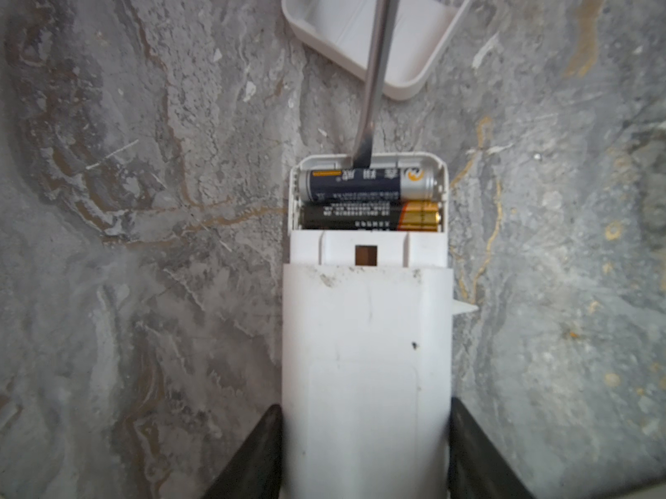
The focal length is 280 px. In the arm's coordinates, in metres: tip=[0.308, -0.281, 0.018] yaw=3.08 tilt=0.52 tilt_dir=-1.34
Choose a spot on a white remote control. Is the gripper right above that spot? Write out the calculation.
White remote control: pixel (367, 346)
Going straight down, the gripper lands at: (359, 419)
Offset right in the image ≈ 0.004 m
Offset up in the image ≈ 0.026 m
Image right, in the arm's axes = (cos(yaw), sin(yaw)) = (cos(3.08), sin(3.08)) = (-0.998, 0.062)
Image up, in the arm's axes = (-sin(yaw), cos(yaw)) = (-0.062, -0.998)
Move = offset right × image right + offset up × image up = 0.004 × (-0.998, 0.062) + 0.026 × (-0.062, -0.998) = (-0.006, -0.026) m
Goal = tip + move = (0.308, -0.281) + (-0.006, -0.026) = (0.302, -0.307) m
Length of the move = √((-0.006)² + (-0.026)²) = 0.027 m
Lined up (within 0.02 m)? 0.027 ≥ 0.02, so no
